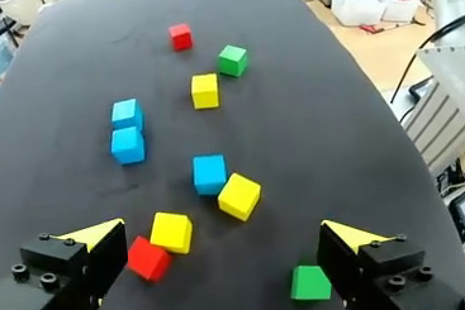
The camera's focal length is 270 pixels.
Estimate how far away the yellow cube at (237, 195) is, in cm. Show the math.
Physical size ~ 3.3 cm
Edge pixels: (223, 188), (255, 204)
Apparent size = sqrt((255 - 223)**2 + (204 - 188)**2) = 36 px
Depth = focal length * physical size / apparent size = 270 * 3.3 / 36 = 24.8 cm
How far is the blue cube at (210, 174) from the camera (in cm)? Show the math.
Physical size ~ 4.0 cm
Edge pixels: (210, 156), (210, 195)
Apparent size = 195 - 156 = 39 px
Depth = focal length * physical size / apparent size = 270 * 4.0 / 39 = 27.7 cm
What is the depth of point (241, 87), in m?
0.362
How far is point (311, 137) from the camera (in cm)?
30.6
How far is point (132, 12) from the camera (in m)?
0.523
